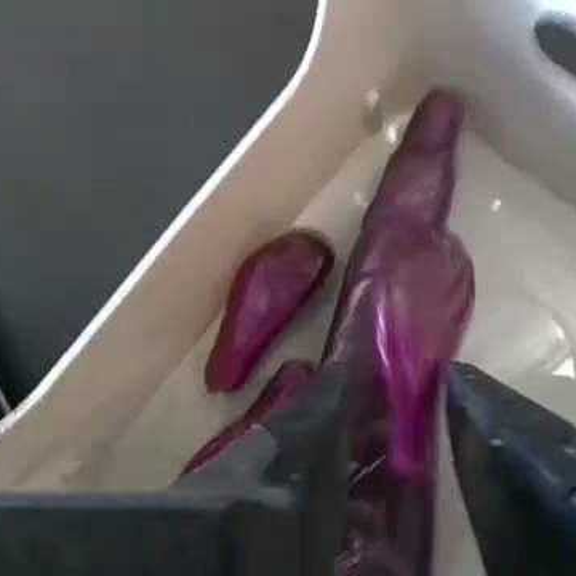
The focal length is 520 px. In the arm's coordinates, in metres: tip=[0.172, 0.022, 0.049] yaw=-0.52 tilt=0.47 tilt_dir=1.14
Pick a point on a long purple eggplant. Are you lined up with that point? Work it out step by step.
Long purple eggplant: at (405, 288)
Going straight down, the gripper lands at: (396, 379)
Gap right in the image: about 0.003 m
Gap up in the image: about 0.023 m
Image right, in the arm's axes = (cos(yaw), sin(yaw)) = (cos(-0.52), sin(-0.52)) = (0.868, -0.497)
Image up, in the arm's axes = (-sin(yaw), cos(yaw)) = (0.497, 0.868)
Move = gap right * image right + gap up * image up = 0.003 * (0.868, -0.497) + 0.023 * (0.497, 0.868) = (0.014, 0.018) m
Target = tip + move = (0.172, 0.022) + (0.014, 0.018) = (0.186, 0.040) m
Length of the move = sqrt(0.014^2 + 0.018^2) = 0.023 m
Lined up (within 0.02 m)? 0.023 >= 0.02, so no
